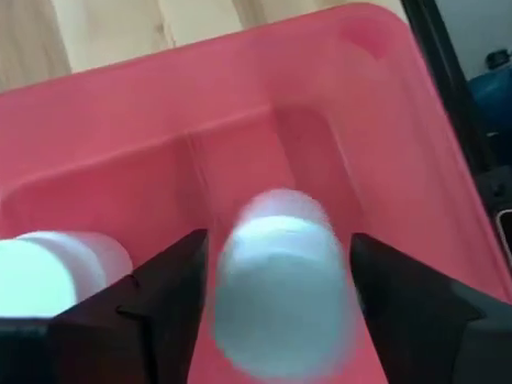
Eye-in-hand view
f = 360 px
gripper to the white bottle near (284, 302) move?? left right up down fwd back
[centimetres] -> left: 0.2 cm / down: 0.1 cm / back: 2.4 cm
